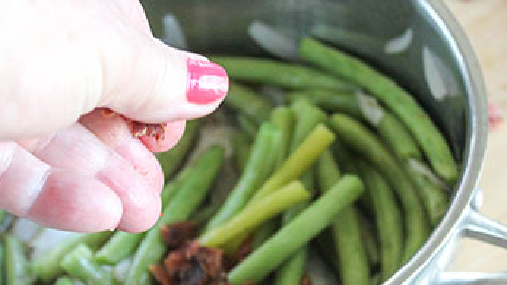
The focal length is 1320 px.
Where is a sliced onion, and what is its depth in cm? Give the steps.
Pixel: (273, 41)
Edge pixels: (249, 25), (298, 57)
Apparent size = √((298 − 249)² + (57 − 25)²) = 59 px
Actual size ≈ 2.0 cm
Depth = focal length × actual size ÷ apparent size = 1320 × 2.0 ÷ 59 = 44.7 cm
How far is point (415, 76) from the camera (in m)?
0.41
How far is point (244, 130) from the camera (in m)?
0.44
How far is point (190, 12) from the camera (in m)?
0.44
